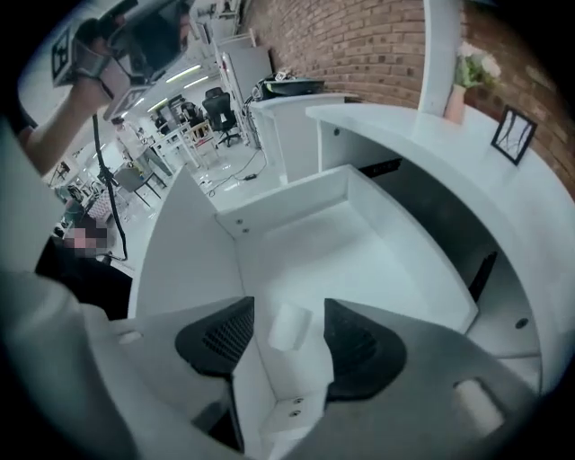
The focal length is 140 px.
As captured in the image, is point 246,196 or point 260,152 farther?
point 260,152

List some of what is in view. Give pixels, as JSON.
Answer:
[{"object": "drawer floor", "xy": [359, 243]}]

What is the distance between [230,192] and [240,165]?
613 millimetres

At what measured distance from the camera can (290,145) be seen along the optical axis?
775 millimetres

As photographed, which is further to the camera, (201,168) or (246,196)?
(201,168)

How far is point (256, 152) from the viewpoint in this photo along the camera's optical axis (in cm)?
193.2

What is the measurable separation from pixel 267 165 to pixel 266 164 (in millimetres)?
52

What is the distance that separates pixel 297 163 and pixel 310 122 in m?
0.286

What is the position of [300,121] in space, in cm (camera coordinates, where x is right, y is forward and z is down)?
(7.6, 67.5, -63.7)

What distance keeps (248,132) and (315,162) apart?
5.598ft

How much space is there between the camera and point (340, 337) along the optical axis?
78 mm

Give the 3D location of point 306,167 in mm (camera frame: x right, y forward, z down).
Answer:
(144, 956, -466)

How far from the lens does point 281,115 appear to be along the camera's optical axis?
2.004 feet

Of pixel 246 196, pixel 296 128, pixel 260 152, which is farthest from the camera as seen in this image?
pixel 260 152

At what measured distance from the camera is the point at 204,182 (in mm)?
1658

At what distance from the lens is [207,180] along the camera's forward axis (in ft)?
5.526

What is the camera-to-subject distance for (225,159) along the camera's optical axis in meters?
2.002

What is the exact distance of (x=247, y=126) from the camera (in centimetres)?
181.0
